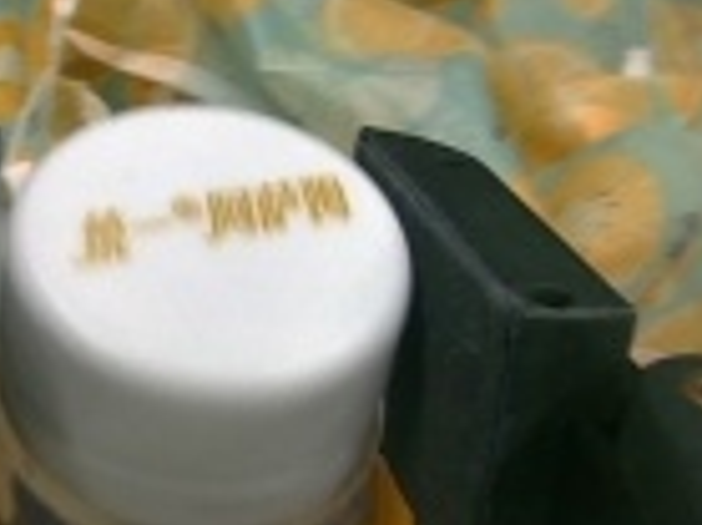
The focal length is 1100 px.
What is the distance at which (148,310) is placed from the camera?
3.39 inches

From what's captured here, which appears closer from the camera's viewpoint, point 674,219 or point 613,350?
point 613,350

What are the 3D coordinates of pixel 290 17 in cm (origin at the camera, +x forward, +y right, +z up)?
(26.2, -1.5, 5.8)

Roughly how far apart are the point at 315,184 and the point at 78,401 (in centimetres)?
2.9

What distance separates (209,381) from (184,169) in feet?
0.078

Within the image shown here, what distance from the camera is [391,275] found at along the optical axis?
0.308 feet

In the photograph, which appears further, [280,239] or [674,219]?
[674,219]

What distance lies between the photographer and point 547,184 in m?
0.248

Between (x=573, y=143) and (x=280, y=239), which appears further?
(x=573, y=143)

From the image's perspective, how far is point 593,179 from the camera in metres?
0.244

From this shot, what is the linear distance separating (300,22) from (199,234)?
17.8 centimetres

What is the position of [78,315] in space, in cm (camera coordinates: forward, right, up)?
(8.4, -2.1, -0.4)

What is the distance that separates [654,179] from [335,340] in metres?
0.169

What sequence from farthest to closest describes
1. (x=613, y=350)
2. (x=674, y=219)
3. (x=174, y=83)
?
(x=174, y=83), (x=674, y=219), (x=613, y=350)

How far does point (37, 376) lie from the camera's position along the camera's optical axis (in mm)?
86

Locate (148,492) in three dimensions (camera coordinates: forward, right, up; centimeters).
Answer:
(8.8, -1.6, -1.9)

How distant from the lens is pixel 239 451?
0.284 feet

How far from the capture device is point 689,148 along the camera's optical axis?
249mm

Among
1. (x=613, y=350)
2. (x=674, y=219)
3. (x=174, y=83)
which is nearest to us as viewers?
(x=613, y=350)

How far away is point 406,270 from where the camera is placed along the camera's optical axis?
0.096 metres

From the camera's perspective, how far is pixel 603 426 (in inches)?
3.36

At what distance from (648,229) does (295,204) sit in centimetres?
15.6
